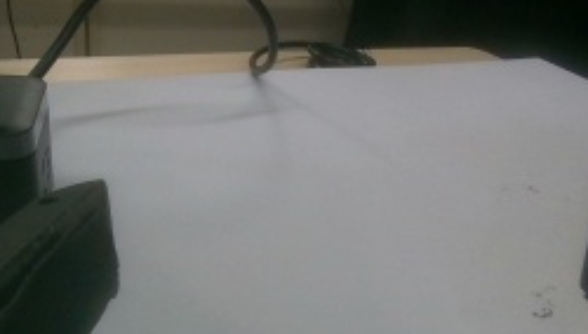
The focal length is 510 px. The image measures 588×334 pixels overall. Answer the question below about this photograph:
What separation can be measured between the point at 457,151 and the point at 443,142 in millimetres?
16

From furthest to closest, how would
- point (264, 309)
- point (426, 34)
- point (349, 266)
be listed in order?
point (426, 34)
point (349, 266)
point (264, 309)

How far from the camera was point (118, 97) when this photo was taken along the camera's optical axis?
36.5 centimetres

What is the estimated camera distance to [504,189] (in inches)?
13.69

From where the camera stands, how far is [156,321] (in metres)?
0.202

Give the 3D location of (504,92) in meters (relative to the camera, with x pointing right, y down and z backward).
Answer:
(0.220, -0.078, -0.531)

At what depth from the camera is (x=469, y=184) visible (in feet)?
1.135

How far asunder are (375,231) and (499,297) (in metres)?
0.071

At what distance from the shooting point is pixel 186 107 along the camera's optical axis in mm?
370

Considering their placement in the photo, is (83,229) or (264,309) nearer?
(83,229)

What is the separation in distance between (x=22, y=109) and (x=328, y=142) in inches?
8.05

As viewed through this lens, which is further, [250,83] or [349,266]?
[250,83]

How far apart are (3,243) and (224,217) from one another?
205 mm

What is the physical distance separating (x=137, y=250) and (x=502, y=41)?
1.222 metres

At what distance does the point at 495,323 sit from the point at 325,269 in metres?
0.082

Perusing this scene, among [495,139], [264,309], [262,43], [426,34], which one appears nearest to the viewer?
[264,309]

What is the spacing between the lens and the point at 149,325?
0.657 feet

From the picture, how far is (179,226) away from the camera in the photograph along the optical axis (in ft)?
0.836

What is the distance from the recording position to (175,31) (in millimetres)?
1577

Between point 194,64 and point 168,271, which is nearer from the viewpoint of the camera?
point 168,271

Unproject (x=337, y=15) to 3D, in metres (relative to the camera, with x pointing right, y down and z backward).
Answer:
(0.160, -0.561, -1.887)

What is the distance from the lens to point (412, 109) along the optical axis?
0.445 meters

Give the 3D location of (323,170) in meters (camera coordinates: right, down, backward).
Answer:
(0.019, 0.002, -0.328)
